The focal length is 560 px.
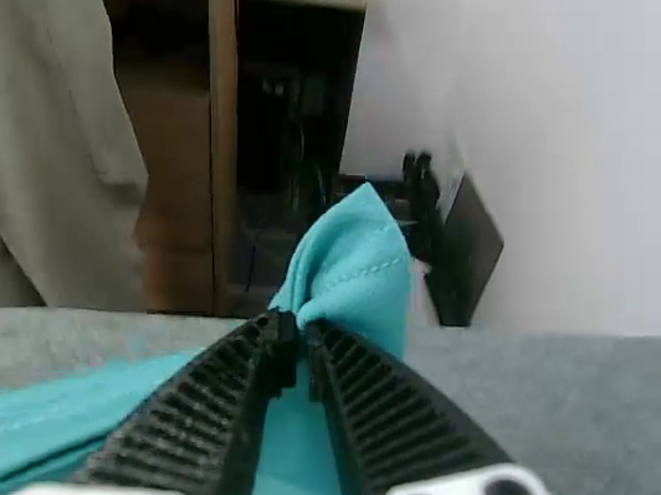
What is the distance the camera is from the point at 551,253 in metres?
0.78

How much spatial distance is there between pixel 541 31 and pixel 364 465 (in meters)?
0.83

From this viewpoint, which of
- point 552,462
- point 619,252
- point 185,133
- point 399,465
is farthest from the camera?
point 185,133

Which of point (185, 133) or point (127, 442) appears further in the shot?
point (185, 133)

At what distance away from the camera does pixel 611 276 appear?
645 mm

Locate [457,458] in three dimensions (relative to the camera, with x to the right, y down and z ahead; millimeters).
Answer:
(19, 32, 87)

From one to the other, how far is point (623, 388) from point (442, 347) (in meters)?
0.13

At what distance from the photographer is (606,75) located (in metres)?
0.64

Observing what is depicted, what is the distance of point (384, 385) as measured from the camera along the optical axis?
10.1 cm

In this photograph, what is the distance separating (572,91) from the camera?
716 millimetres

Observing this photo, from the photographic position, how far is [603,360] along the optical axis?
0.42 meters

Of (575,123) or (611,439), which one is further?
(575,123)

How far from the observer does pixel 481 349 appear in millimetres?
437

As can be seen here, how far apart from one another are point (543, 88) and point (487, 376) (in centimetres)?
52.2

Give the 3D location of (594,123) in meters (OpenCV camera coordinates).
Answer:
(0.317, -0.149, 0.671)

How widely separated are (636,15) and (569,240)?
0.28 meters

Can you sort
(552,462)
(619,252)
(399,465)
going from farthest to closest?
1. (619,252)
2. (552,462)
3. (399,465)

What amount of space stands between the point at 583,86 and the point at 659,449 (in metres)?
0.47

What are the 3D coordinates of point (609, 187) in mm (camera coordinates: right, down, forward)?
(320, -69, 645)

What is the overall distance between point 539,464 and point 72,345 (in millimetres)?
357

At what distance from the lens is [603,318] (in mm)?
659

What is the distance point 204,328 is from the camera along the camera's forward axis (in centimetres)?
46.0

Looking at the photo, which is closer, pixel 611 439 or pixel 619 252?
pixel 611 439
